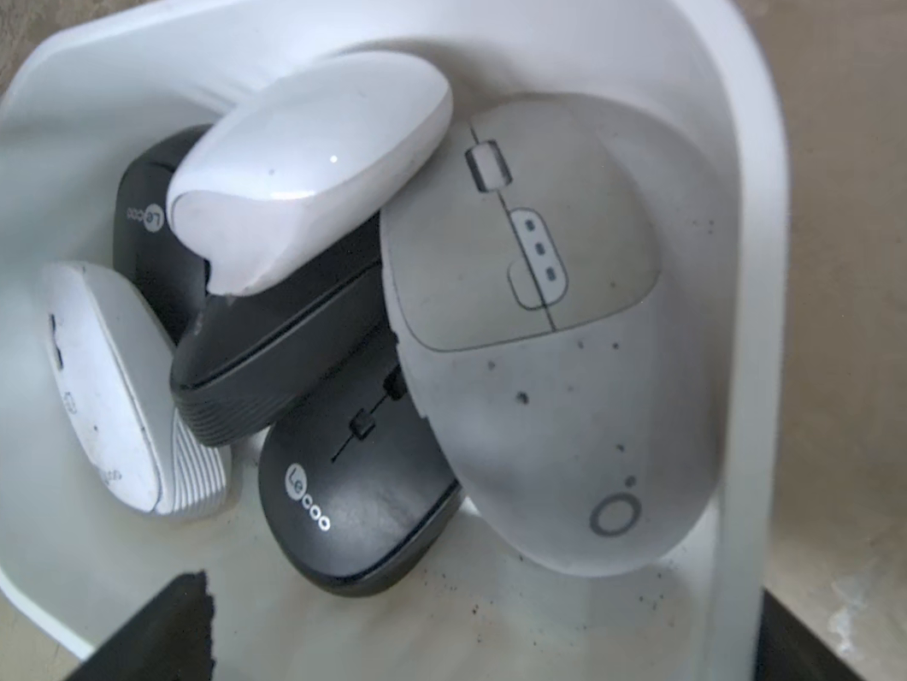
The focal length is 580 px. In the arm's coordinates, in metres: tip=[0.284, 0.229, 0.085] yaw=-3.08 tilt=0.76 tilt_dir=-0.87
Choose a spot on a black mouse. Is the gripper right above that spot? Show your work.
Black mouse: at (360, 488)
Spot straight below the gripper: (596, 516)
Error right in the picture ≈ -0.051 m
Error up in the picture ≈ 0.008 m
Picture right, in the arm's axes = (cos(yaw), sin(yaw)) = (cos(-3.08), sin(-3.08)) = (-0.998, -0.062)
Picture up, in the arm's axes = (-sin(yaw), cos(yaw)) = (0.062, -0.998)
Move = error right * picture right + error up * picture up = -0.051 * (-0.998, -0.062) + 0.008 * (0.062, -0.998) = (0.051, -0.005) m
New position = tip + move = (0.284, 0.229) + (0.051, -0.005) = (0.335, 0.224) m
Length of the move = sqrt(0.051^2 + (-0.005)^2) = 0.051 m
Lined up (within 0.02 m)? 0.051 >= 0.02, so no
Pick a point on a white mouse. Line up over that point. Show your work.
White mouse: at (108, 346)
Spot straight below the gripper: (596, 516)
Error right in the picture ≈ -0.133 m
Error up in the picture ≈ 0.043 m
Picture right, in the arm's axes = (cos(yaw), sin(yaw)) = (cos(-3.08), sin(-3.08)) = (-0.998, -0.062)
Picture up, in the arm's axes = (-sin(yaw), cos(yaw)) = (0.062, -0.998)
Move = error right * picture right + error up * picture up = -0.133 * (-0.998, -0.062) + 0.043 * (0.062, -0.998) = (0.135, -0.035) m
New position = tip + move = (0.284, 0.229) + (0.135, -0.035) = (0.419, 0.194) m
Length of the move = sqrt(0.135^2 + (-0.035)^2) = 0.139 m
Already lined up (within 0.02 m)? 0.139 >= 0.02, so no
